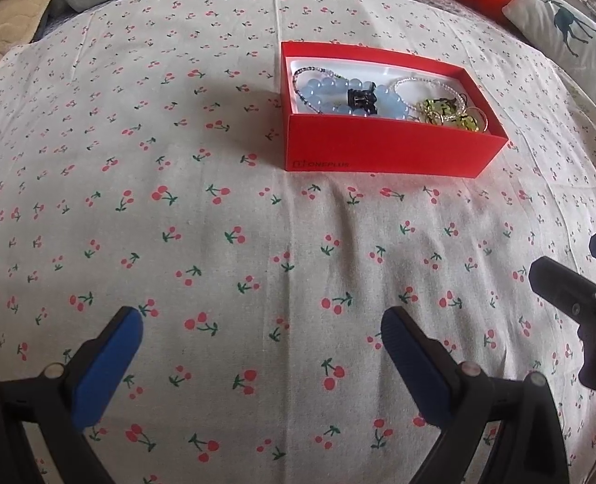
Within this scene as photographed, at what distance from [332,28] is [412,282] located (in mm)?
322

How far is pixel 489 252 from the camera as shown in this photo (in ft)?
0.604

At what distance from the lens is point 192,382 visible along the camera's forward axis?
130 mm

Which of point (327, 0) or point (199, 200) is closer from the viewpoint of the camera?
point (199, 200)

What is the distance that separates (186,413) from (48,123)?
1.069ft

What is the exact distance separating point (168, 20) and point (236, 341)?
1.307 ft

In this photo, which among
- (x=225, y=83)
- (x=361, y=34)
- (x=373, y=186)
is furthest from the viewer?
(x=361, y=34)

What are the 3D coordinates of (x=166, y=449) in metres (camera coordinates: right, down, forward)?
(-0.063, 0.110, 0.108)

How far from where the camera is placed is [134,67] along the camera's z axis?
0.782 ft

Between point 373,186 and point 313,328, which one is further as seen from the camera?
point 373,186

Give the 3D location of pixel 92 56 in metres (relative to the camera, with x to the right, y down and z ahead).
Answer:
(-0.279, -0.262, 0.258)

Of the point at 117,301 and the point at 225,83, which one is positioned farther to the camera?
the point at 225,83

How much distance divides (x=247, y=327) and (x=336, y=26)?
366 millimetres

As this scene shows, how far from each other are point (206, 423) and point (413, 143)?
0.697 feet

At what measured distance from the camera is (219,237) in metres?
0.166

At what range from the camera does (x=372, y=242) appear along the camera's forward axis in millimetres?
181

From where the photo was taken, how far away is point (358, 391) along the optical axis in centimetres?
13.7

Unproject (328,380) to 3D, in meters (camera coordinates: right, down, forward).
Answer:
(0.018, 0.073, 0.138)

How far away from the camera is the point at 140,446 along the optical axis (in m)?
0.106

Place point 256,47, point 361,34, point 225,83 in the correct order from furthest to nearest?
point 361,34, point 256,47, point 225,83

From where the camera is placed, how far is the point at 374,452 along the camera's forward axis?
11.8cm

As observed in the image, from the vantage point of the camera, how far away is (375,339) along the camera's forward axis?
6.07 inches

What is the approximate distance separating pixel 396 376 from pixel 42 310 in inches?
8.88
